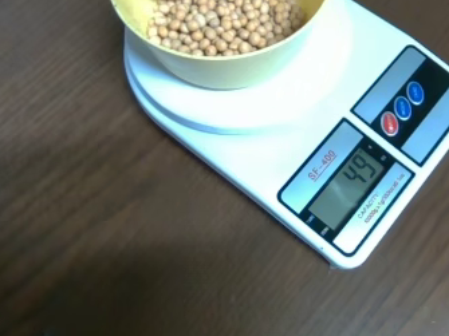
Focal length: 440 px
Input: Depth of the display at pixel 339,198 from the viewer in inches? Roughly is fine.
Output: 10 in
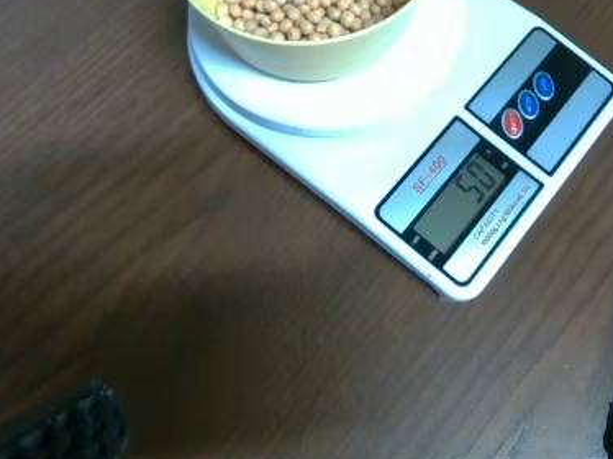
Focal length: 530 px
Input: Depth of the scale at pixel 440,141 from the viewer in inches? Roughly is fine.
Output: 10 in
